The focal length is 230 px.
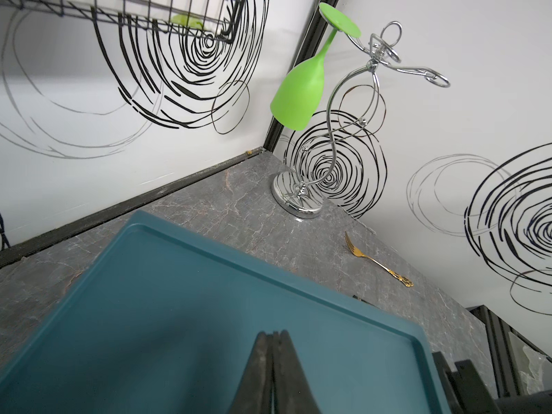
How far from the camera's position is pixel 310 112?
0.440 meters

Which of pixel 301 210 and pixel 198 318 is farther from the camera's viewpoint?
pixel 301 210

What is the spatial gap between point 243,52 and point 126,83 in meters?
0.240

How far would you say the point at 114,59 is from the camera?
291 millimetres

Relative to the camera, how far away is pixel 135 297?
11.0 cm

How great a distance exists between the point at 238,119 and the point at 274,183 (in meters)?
0.171

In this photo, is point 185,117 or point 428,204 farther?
point 428,204

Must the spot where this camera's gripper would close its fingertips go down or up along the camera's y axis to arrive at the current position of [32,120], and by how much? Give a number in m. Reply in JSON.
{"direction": "up", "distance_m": 0.143}

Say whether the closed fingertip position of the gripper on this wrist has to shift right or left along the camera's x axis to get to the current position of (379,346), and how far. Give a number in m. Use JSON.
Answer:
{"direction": "right", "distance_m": 0.061}

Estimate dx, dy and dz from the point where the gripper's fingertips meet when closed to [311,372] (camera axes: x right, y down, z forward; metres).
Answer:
(0.019, 0.024, 0.017)

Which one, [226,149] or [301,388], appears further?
[226,149]

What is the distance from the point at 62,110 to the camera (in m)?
0.277

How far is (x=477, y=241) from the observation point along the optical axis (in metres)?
0.574

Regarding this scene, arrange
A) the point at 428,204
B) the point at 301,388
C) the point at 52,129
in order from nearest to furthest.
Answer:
the point at 301,388, the point at 52,129, the point at 428,204

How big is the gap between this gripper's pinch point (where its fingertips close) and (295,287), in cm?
4.0

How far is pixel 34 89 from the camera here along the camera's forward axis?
24.6 centimetres

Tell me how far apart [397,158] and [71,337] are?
0.665 metres

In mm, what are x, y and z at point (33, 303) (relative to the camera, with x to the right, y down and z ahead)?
(-282, 105, 261)

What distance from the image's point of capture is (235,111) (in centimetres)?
54.9

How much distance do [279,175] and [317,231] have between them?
0.172 meters

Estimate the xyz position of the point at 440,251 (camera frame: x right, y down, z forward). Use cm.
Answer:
(43.8, 11.1, 62.6)

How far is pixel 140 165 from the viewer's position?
413 millimetres

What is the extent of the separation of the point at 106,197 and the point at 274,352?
16.90 inches

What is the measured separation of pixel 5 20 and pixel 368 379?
39.0cm

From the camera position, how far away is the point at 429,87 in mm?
518

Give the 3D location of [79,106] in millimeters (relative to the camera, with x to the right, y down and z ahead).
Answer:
(-248, -119, 288)

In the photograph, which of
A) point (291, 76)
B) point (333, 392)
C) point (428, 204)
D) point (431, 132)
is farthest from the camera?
point (428, 204)
